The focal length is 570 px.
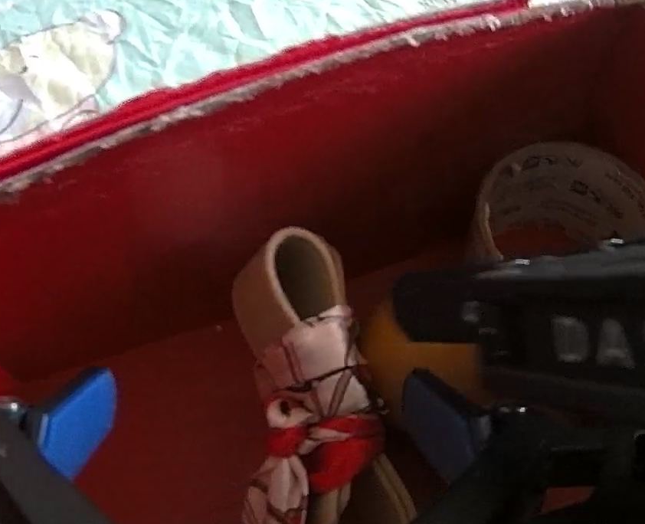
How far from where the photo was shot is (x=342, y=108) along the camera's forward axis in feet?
0.554

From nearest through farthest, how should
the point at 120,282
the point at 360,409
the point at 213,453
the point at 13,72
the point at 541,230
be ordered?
the point at 360,409 → the point at 120,282 → the point at 213,453 → the point at 541,230 → the point at 13,72

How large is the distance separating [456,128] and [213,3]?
27.1 centimetres

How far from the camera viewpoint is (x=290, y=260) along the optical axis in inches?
7.63

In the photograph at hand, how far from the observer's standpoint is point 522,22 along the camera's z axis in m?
0.162

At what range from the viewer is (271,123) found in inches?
6.44

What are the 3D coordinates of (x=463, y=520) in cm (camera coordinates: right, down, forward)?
(1.9, 3.4, 6.9)

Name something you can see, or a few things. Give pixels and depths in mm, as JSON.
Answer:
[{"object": "red cardboard box", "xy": [170, 220], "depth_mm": 184}]

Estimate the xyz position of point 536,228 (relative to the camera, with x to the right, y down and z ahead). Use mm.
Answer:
(106, -15, 266)

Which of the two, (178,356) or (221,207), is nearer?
(221,207)

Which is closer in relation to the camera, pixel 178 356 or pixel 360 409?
pixel 360 409

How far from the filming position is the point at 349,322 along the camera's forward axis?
0.185 metres

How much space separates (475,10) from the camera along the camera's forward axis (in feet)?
0.524

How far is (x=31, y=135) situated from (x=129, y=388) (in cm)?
19.5

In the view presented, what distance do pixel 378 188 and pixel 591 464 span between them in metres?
0.142

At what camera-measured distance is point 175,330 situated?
0.821 ft

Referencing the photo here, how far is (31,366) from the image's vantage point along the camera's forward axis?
23.4cm

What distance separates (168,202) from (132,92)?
0.204 m
